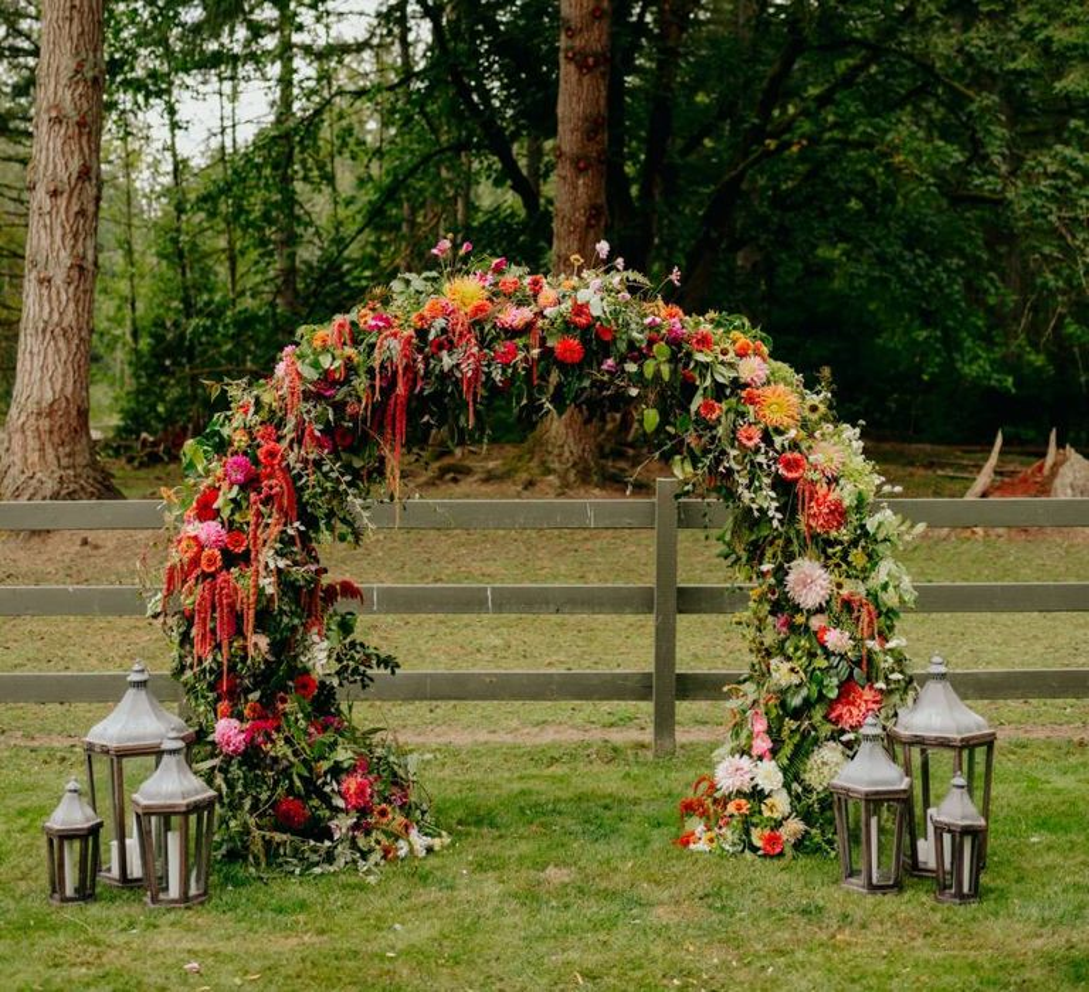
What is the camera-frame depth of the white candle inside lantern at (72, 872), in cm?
512.9
